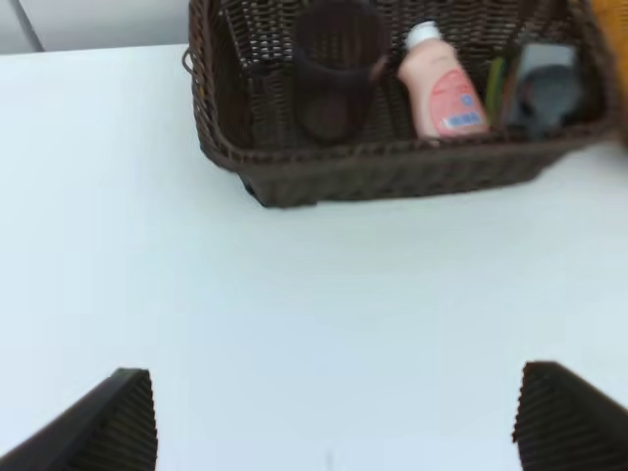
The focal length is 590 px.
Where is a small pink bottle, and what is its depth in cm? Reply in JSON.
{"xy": [447, 110], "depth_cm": 46.9}
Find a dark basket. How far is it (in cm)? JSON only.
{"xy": [240, 38], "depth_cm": 50.9}
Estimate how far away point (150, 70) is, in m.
0.54
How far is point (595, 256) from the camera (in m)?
0.48
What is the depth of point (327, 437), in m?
0.41
